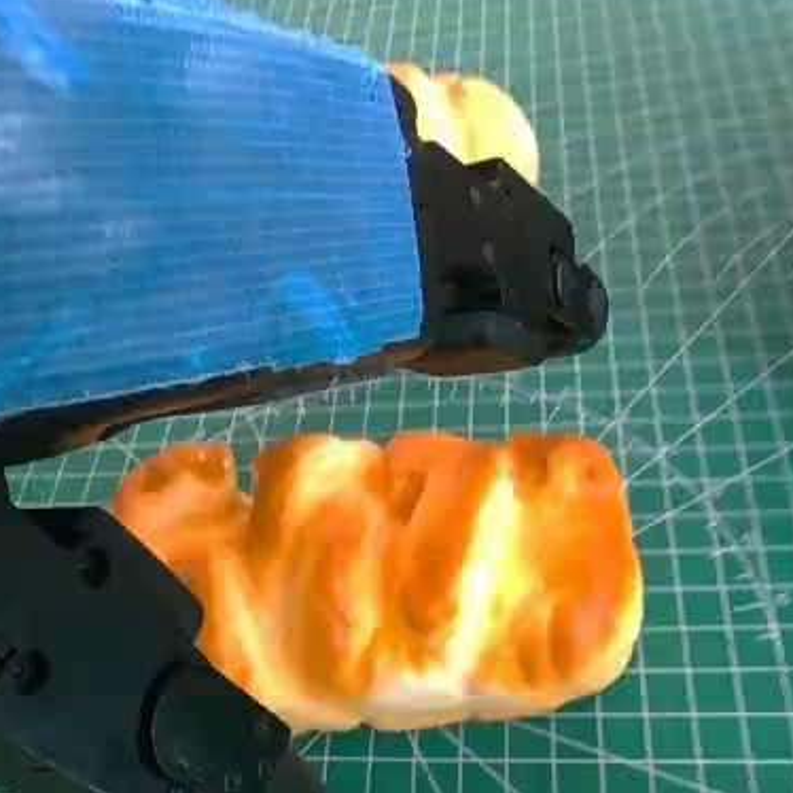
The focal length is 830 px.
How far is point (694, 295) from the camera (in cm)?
23.8
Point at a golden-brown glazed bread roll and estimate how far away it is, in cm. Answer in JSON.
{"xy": [420, 582], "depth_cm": 15.1}
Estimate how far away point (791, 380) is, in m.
0.22
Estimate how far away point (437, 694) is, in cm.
15.7
